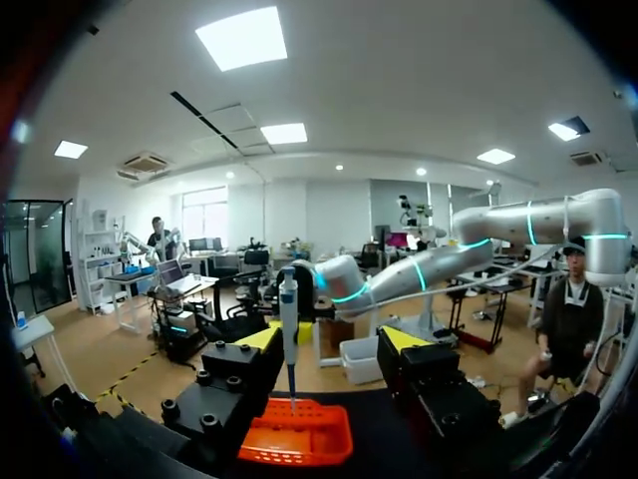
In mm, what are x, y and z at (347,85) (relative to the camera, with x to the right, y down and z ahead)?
(180, -1613, 1613)

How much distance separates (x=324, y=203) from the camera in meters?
4.955

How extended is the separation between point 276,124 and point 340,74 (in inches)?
47.66

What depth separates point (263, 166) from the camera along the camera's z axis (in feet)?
12.302

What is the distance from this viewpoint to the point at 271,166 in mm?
3808

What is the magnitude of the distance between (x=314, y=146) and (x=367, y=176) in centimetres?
191.4

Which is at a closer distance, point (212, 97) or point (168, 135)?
point (212, 97)

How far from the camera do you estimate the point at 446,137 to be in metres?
2.565

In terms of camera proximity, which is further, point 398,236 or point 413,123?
point 398,236

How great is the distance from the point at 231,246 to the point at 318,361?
4027mm

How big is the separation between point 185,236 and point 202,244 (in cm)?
67.0

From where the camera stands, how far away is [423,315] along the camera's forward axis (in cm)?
215.7

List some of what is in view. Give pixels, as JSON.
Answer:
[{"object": "pipette", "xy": [289, 328]}, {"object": "bin", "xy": [299, 445]}]

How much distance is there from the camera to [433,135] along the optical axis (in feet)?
8.450

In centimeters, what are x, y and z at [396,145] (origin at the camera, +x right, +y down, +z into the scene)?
(113.7, -177.1, 315.2)

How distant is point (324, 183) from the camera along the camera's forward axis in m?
4.923

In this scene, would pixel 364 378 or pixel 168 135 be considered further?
pixel 168 135

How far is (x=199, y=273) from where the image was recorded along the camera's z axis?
4.517 meters
